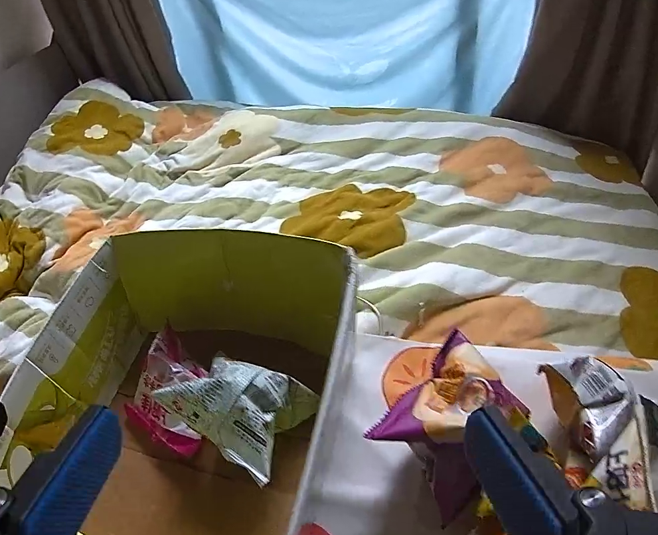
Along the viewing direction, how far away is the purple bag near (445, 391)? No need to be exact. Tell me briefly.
Looks like 0.29 m.

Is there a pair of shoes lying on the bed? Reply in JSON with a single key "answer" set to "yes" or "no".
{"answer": "no"}

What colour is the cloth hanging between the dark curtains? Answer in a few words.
Light blue

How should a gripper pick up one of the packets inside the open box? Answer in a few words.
Gently, without crushing the contents

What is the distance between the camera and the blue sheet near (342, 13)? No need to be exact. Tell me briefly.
Approximately 1.19 m.

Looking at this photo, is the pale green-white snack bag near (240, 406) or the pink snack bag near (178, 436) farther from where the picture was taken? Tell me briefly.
The pink snack bag, by depth.

